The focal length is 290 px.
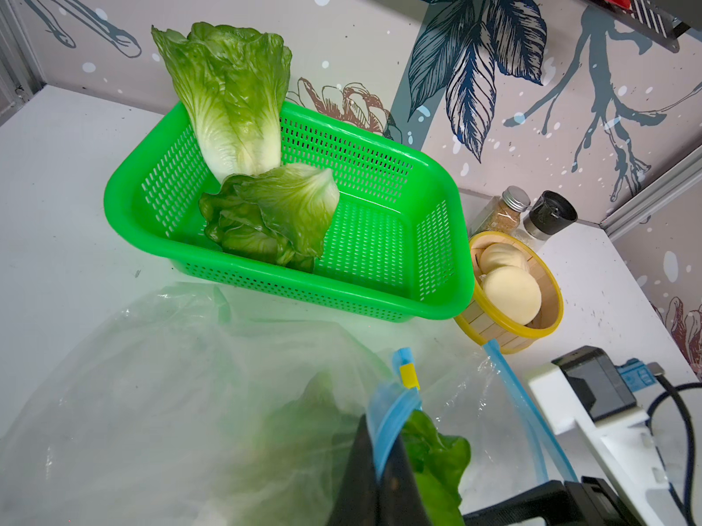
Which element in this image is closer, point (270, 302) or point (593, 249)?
point (270, 302)

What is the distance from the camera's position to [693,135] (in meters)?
0.58

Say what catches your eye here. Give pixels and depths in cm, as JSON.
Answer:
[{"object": "green basket", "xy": [431, 191], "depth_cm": 45.4}]

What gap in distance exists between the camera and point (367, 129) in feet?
1.83

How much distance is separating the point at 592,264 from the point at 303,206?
638 mm

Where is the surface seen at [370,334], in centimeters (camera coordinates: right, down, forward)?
(2.6, 8.6, 37.9)

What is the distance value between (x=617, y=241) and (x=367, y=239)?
737mm

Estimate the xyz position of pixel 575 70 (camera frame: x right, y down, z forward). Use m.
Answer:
(0.400, -0.321, 0.489)

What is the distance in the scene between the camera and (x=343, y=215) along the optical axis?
46.7 centimetres

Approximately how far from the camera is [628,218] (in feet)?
2.29

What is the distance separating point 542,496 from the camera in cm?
17.7

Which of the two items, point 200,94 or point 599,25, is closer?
point 200,94

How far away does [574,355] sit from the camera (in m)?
0.16

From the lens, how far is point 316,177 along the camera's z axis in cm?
36.3

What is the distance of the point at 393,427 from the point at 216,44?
1.165 feet

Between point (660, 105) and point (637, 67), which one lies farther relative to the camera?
point (660, 105)

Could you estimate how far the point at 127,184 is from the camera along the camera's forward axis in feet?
0.94

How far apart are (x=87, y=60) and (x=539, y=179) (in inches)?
34.03
